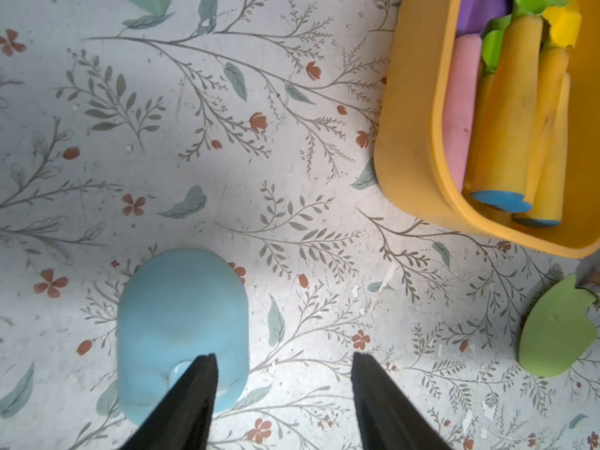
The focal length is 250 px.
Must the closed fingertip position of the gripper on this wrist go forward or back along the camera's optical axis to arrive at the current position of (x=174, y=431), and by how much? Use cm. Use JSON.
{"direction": "back", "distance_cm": 3.5}

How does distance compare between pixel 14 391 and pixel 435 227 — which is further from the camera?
pixel 435 227

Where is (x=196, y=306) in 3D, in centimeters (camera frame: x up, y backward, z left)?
(-4.3, -13.7, 5.8)

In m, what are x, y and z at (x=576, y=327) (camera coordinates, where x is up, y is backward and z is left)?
(-0.090, -0.258, -0.257)

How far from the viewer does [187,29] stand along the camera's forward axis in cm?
14.4

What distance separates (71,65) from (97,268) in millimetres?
101

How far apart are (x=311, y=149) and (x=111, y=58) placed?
12.4 centimetres

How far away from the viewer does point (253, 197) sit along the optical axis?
6.25 inches

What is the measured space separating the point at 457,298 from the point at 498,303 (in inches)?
1.93

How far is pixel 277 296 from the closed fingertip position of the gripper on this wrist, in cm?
7.0

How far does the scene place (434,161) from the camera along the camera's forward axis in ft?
0.426

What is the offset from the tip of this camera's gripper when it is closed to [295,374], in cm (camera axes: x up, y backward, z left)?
(-4.3, -7.4, -0.4)

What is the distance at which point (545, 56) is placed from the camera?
0.182 metres

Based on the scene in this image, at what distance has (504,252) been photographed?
24.3cm

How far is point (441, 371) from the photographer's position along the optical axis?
21.5 cm

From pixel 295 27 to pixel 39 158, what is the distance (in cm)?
16.6

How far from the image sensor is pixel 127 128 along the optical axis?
0.435 feet

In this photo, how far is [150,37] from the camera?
0.136m

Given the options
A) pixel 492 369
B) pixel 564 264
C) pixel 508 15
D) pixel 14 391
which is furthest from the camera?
pixel 564 264

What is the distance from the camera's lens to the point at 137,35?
0.440ft

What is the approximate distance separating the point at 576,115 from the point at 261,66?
0.237m

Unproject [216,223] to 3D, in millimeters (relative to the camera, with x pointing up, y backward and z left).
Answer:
(1, -151, 52)

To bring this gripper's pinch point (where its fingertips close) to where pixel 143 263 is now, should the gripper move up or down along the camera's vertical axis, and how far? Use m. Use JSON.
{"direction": "up", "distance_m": 0.030}

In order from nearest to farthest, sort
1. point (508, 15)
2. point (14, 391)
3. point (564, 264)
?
point (14, 391), point (508, 15), point (564, 264)

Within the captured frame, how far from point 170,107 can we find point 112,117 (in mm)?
31

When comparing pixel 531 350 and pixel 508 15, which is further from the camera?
pixel 531 350

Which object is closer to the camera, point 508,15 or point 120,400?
point 120,400
